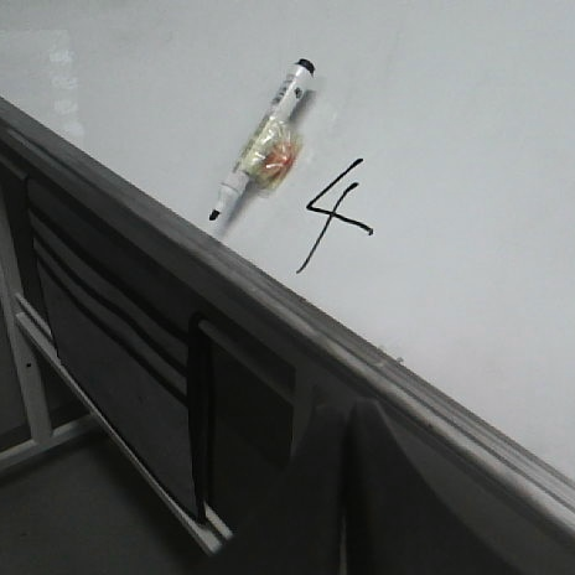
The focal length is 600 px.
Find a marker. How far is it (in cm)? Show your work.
Pixel: (293, 89)
Edges: (222, 210), (310, 62)
Size in the image = sqrt((310 - 222)^2 + (210 - 62)^2) = 172 px
Real size ≈ 12.3 cm
Distance from the camera = focal length * real size / size in the image = 600 * 12.3 / 172 = 42.9 cm
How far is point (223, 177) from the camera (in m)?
0.454
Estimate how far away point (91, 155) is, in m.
0.541
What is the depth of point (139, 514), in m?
1.103
